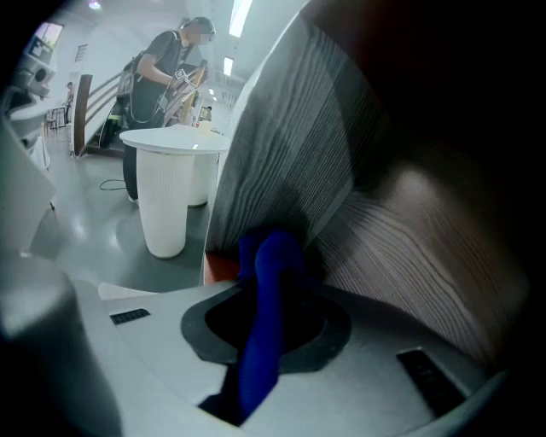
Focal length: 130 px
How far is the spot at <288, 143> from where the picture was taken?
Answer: 82 millimetres
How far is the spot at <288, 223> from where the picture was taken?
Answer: 131 millimetres
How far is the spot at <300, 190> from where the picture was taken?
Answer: 110 millimetres
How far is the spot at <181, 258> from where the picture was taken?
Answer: 686 millimetres
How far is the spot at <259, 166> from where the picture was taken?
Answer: 87 millimetres
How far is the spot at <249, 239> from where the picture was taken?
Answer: 123 millimetres
